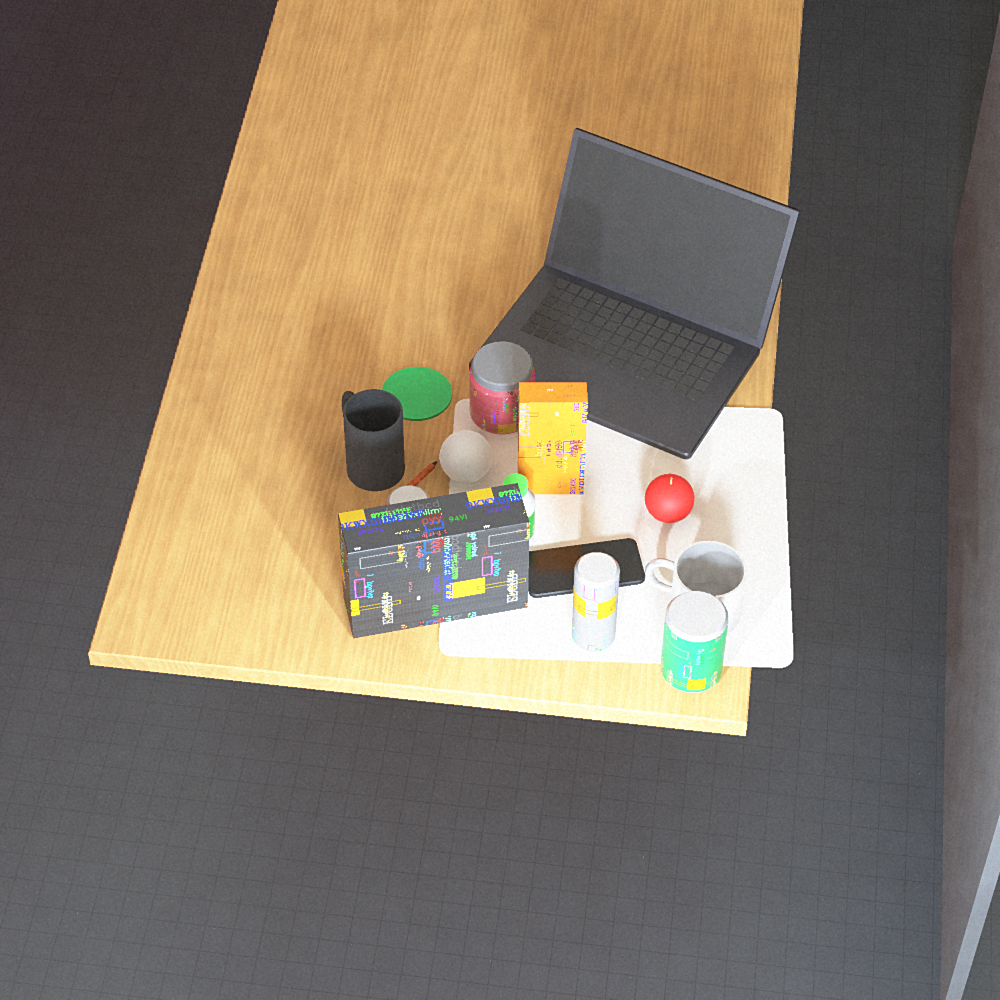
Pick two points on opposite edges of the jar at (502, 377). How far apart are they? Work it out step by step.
Actual size ≈ 11.7 cm
Opposite edges: (502, 342), (502, 433)
Size in the image = 433 - 342 = 91 px
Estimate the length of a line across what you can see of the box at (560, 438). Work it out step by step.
Actual size ≈ 8.3 cm
Opposite edges: (518, 438), (585, 438)
Size in the image = 585 - 518 = 67 px
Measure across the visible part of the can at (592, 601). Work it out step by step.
Actual size ≈ 5.3 cm
Opposite edges: (573, 601), (617, 603)
Size in the image = √((617 - 573)² + (603 - 601)²) = 44 px
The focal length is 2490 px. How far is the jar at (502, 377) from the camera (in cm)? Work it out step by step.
Distance from the camera = focal length × actual size / size in the image = 2490 × 11.7 / 91 = 320.1 cm
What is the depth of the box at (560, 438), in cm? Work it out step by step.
Distance from the camera = focal length × actual size / size in the image = 2490 × 8.3 / 67 = 308.5 cm
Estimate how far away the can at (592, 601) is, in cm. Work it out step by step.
Distance from the camera = focal length × actual size / size in the image = 2490 × 5.3 / 44 = 299.9 cm
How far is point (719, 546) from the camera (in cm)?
300.3
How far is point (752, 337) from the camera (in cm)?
330.2
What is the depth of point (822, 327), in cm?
421.5
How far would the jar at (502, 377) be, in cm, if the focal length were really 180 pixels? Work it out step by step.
Distance from the camera = focal length × actual size / size in the image = 180 × 11.7 / 91 = 23.1 cm
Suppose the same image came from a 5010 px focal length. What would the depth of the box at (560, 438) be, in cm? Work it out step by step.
Distance from the camera = focal length × actual size / size in the image = 5010 × 8.3 / 67 = 620.6 cm
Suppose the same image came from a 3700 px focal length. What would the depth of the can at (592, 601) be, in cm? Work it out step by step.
Distance from the camera = focal length × actual size / size in the image = 3700 × 5.3 / 44 = 445.7 cm
